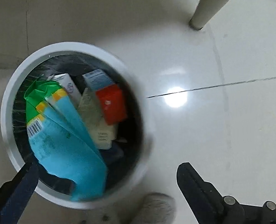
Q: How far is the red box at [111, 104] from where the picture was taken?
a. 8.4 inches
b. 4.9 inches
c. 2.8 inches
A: a. 8.4 inches
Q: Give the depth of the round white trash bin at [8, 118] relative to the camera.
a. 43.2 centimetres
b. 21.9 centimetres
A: b. 21.9 centimetres
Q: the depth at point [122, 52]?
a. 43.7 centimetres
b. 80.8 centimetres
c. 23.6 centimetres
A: a. 43.7 centimetres
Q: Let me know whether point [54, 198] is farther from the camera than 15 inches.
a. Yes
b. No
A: b. No
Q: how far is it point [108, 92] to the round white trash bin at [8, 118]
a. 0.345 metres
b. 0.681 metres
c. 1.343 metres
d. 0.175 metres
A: d. 0.175 metres
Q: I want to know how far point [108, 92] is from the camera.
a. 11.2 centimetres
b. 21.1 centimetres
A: b. 21.1 centimetres
